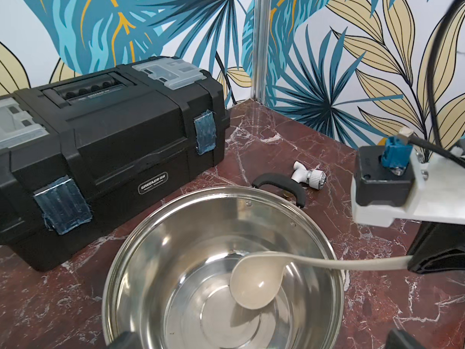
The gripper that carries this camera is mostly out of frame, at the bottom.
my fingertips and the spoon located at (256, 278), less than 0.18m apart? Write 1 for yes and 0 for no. 0
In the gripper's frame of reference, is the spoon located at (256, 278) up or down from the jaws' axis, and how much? down by 0.178m
